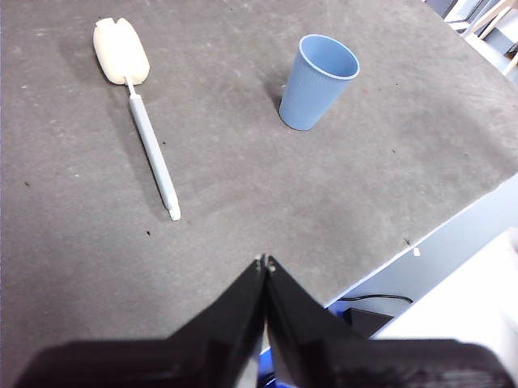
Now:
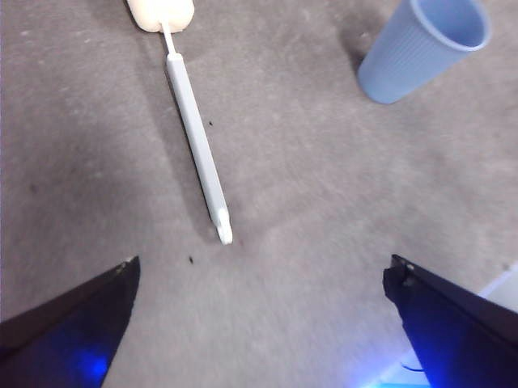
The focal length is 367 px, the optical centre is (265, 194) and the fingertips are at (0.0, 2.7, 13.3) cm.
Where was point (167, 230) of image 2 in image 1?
[130, 213]
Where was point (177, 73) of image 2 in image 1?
[137, 107]
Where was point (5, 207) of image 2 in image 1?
[6, 196]
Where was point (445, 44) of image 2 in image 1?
[329, 76]
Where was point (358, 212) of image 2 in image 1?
[282, 202]
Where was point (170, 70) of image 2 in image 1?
[132, 106]
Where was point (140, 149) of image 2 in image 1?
[109, 160]
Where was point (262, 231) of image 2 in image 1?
[205, 214]
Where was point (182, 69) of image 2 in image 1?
[141, 104]
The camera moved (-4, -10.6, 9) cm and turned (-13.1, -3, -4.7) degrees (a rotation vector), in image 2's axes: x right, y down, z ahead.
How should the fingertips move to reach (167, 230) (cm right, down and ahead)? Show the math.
In image 1: (130, 213)
Lens distortion: small
Without the rotation = (130, 213) rotated by (13.1, 3, 4.7) degrees = (152, 118)
Shift in y = 118 - 230 = -112 px
Pixels from centre = 118 - 194 = -76 px
Depth = (focal length * move down - pixels from centre * move ahead) / shift = (367 * (-10.6) - (-76) * 9) / (-112) = (-3890.2 - (-684)) / (-112) = -3206.2 / (-112) = 28.6 cm
Right of the camera = (x - centre x) * depth / focal length = (167 - 265) * 28.6 / 367 = -7.6 cm
Down from the camera = (y - centre y) * depth / focal length = (230 - 194) * 28.6 / 367 = 2.8 cm
Offset = (right, down, depth) - fingertips = (-7.6, 2.8, 28.6) - (0.0, 2.7, 13.3) = (-7.6, 0.1, 15.3) cm
Would closing now pinch that exact spot? no
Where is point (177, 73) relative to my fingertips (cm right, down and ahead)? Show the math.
In image 1: (137, 107)
Lens distortion: small
Without the rotation = (137, 107) rotated by (13.1, 3, 4.7) degrees = (160, 3)
Shift in y = 3 - 73 = -70 px
Pixels from centre = 3 - 194 = -191 px
Depth = (focal length * move down - pixels from centre * move ahead) / shift = (367 * (-10.6) - (-191) * 9) / (-70) = (-3890.2 - (-1719)) / (-70) = -2171.2 / (-70) = 31.0 cm
Right of the camera = (x - centre x) * depth / focal length = (177 - 265) * 31.0 / 367 = -7.4 cm
Down from the camera = (y - centre y) * depth / focal length = (73 - 194) * 31.0 / 367 = -10.2 cm
Offset = (right, down, depth) - fingertips = (-7.4, -10.2, 31.0) - (0.0, 2.7, 13.3) = (-7.4, -12.9, 17.7) cm
Would closing now pinch that exact spot? no
